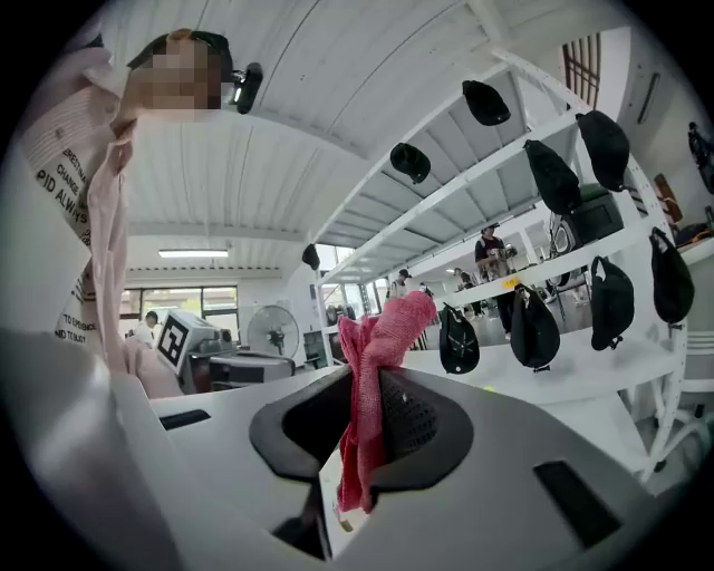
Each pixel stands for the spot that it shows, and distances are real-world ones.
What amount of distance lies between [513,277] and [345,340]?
1.932 ft

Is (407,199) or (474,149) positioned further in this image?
(407,199)

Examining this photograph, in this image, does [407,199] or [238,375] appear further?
[407,199]

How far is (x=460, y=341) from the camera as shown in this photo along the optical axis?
523 mm

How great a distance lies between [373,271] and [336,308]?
12.076 ft

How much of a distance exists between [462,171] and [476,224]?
1.432ft

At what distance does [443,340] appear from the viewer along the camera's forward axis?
0.57 metres

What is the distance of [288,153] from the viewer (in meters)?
1.51

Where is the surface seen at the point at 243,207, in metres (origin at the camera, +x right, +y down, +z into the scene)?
(-1.789, -1.119, 2.049)

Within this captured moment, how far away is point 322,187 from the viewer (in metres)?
2.17

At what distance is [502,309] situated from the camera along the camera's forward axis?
197.1cm

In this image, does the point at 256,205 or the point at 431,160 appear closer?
the point at 431,160

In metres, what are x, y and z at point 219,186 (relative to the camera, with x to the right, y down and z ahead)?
(-1.834, -1.222, 1.548)

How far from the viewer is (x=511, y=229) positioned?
13.500 feet

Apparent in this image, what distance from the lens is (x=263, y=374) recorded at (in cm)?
16.4

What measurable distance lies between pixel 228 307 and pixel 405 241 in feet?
14.72

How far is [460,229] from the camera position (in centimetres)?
100.0
